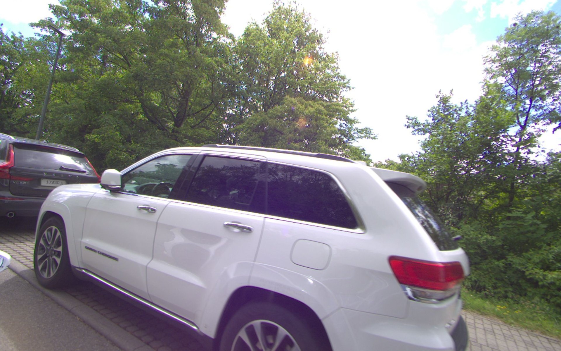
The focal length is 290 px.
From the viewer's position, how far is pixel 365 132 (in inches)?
482

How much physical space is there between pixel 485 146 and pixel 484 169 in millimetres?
775

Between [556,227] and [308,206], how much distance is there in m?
7.65

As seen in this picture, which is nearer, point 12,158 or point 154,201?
point 154,201

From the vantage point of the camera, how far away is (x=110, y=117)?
9645 mm

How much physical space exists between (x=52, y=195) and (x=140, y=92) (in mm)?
11313

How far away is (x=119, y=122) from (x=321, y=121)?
695 cm

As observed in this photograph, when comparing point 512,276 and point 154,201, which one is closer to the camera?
point 154,201

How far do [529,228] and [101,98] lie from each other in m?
14.7

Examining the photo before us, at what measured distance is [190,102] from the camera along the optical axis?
12.8 metres

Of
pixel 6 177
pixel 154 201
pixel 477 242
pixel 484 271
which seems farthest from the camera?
pixel 477 242

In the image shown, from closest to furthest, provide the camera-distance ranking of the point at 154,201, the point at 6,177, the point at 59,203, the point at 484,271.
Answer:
1. the point at 154,201
2. the point at 59,203
3. the point at 6,177
4. the point at 484,271

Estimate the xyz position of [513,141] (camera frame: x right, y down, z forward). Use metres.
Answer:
(5.85, -1.02, 7.27)

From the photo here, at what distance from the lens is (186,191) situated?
2.31m

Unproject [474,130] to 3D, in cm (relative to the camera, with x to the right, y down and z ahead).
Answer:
(489, -130, 732)

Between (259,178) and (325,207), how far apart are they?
53 cm

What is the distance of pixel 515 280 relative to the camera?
5.70m

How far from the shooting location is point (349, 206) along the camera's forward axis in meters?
1.75

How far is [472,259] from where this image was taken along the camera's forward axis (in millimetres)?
6269

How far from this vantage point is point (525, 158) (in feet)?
21.8

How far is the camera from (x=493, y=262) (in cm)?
586

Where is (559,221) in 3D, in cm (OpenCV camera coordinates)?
(559, 73, 579)

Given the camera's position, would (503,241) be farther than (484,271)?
Yes
